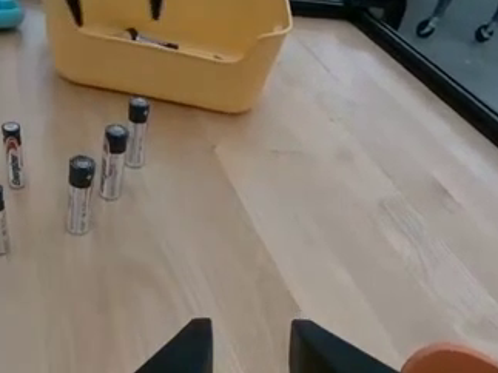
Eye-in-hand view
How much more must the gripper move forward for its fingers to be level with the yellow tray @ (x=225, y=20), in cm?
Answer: Roughly 43.2cm
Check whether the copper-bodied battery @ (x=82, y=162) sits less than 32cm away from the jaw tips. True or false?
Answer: True
